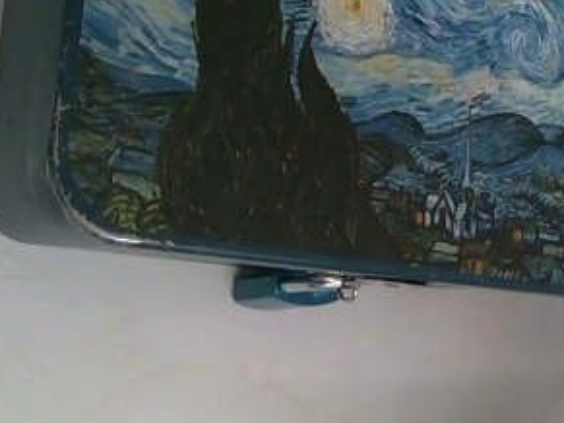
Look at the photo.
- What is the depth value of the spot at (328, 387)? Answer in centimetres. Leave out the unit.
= 25.6
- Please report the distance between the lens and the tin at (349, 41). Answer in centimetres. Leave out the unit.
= 17.6
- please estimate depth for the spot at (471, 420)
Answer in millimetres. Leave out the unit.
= 288
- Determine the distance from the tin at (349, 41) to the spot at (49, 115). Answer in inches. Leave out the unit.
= 2.7
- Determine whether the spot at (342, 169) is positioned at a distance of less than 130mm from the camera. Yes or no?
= no
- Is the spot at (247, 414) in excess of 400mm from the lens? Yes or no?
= no
